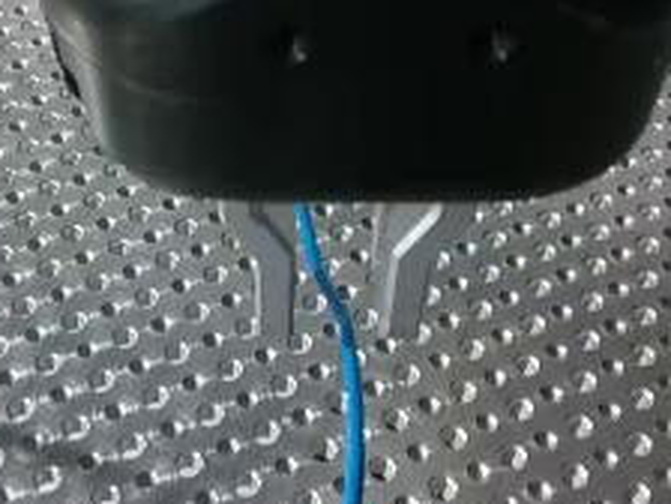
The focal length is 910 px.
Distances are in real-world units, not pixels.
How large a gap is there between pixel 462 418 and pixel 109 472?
0.12 meters

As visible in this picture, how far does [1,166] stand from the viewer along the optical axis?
37.2cm

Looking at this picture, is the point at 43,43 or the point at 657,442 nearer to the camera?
the point at 657,442

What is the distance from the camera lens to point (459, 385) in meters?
0.33

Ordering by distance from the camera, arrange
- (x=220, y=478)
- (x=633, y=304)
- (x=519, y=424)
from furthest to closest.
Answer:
(x=633, y=304) > (x=519, y=424) > (x=220, y=478)

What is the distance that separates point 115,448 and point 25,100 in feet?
0.61

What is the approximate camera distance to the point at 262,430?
0.30 metres

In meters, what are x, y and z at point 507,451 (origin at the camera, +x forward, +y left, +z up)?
(0.310, -0.057, -0.067)

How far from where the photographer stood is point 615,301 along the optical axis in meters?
0.36

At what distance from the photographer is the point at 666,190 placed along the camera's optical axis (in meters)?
0.41

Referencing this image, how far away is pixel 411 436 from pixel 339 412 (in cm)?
2.5

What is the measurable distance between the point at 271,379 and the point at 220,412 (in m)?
0.02

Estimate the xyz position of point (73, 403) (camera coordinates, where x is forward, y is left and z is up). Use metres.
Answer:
(0.299, 0.088, -0.051)

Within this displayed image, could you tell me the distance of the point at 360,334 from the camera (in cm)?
33.3

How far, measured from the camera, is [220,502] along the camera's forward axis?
28.2 centimetres

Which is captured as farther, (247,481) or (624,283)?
(624,283)

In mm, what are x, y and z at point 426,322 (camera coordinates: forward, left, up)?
(341, -34, -26)

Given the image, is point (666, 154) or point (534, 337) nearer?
point (534, 337)

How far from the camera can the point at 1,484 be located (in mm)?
276

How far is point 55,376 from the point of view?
305mm

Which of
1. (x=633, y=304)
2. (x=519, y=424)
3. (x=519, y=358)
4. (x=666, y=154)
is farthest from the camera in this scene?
(x=666, y=154)

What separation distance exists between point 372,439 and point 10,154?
0.20 metres

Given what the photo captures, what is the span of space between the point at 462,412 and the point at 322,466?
54mm
